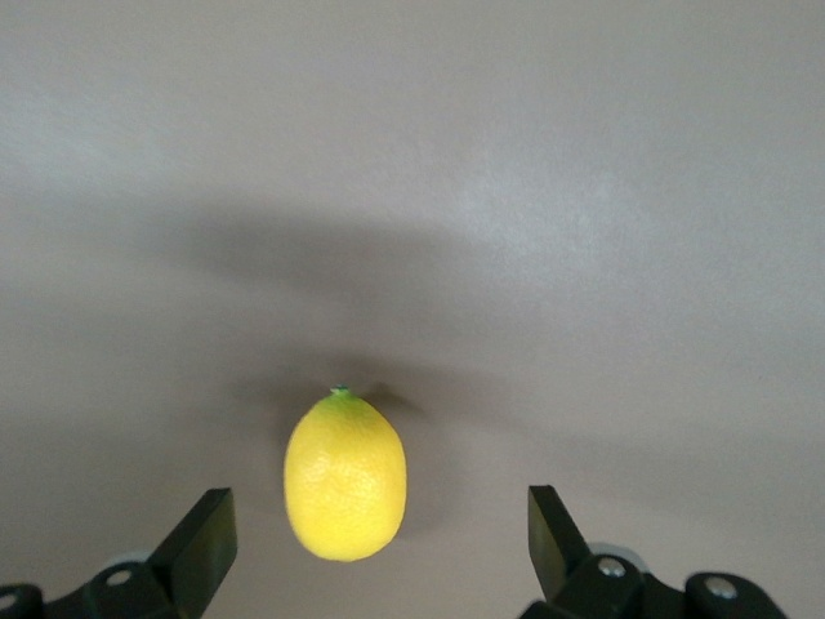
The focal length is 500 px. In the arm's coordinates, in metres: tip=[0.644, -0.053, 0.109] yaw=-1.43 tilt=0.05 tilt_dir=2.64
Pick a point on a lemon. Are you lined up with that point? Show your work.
Lemon: at (344, 479)
Going straight down, the gripper lands at: (399, 393)
Offset right in the image ≈ -0.019 m
Offset up in the image ≈ -0.014 m
Image right, in the arm's axes = (cos(yaw), sin(yaw)) = (cos(-1.43), sin(-1.43)) = (0.140, -0.990)
Image up, in the arm's axes = (-sin(yaw), cos(yaw)) = (0.990, 0.140)
Move = offset right × image right + offset up × image up = -0.019 × (0.140, -0.990) + (-0.014) × (0.990, 0.140) = (-0.017, 0.017) m
New position = tip + move = (0.644, -0.053) + (-0.017, 0.017) = (0.627, -0.036) m
Length of the move = √((-0.017)² + 0.017²) = 0.024 m
Lined up (within 0.02 m)? 0.024 ≥ 0.02, so no
